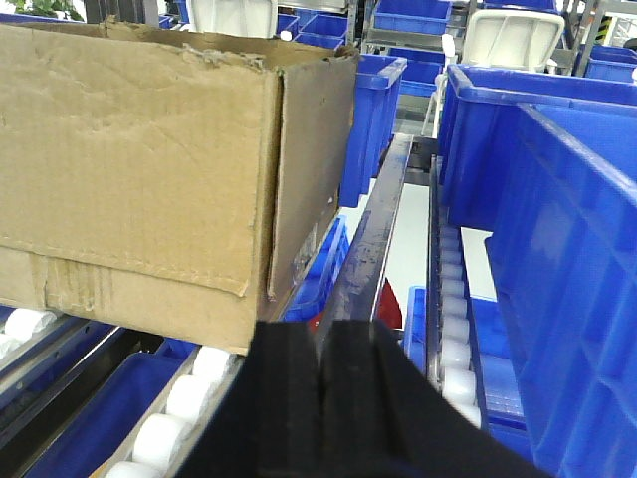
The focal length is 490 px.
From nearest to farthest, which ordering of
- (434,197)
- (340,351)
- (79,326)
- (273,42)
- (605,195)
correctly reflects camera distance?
(340,351) < (605,195) < (79,326) < (273,42) < (434,197)

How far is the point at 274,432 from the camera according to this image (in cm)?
7.5

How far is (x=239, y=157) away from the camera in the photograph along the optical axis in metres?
0.28

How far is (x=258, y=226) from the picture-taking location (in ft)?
0.98

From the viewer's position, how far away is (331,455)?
0.07 metres

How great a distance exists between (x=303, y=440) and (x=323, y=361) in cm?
2.3

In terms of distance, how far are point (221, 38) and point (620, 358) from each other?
0.53m

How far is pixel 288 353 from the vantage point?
9.7 centimetres

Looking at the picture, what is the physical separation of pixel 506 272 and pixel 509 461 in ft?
1.39

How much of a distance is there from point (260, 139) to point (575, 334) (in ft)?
0.66

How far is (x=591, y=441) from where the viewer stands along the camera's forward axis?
0.760 feet

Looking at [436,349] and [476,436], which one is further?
[436,349]

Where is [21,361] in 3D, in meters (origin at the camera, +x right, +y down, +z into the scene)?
(-0.211, 0.099, 0.352)

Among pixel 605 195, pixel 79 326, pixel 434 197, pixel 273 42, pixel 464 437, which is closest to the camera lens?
pixel 464 437

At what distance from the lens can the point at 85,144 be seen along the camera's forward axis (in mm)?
304

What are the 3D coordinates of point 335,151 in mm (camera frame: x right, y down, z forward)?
(18, -76, 527)

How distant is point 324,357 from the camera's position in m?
0.10

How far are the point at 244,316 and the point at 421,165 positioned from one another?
61.2cm

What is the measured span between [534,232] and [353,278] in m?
0.15

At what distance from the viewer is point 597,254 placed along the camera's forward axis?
247mm

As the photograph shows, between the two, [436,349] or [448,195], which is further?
[448,195]

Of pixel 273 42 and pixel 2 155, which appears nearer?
pixel 2 155

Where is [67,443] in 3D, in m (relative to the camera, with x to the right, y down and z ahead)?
(-0.351, 0.309, 0.692)
